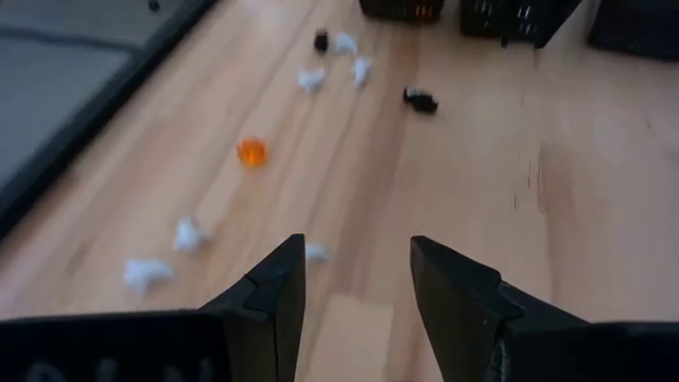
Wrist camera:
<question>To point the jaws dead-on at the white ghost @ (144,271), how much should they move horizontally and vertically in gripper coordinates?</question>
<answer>In gripper coordinates, pointing the fingers straight at the white ghost @ (144,271) calls for a shift of 5.7 inches left and 2.9 inches down.</answer>
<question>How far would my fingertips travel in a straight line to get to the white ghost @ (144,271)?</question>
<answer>The fingertips are 7.5 inches from the white ghost @ (144,271).</answer>
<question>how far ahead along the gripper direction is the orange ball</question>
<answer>The orange ball: 7.3 inches.</answer>
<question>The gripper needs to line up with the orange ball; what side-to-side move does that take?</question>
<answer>Just about 3.4 inches left.</answer>
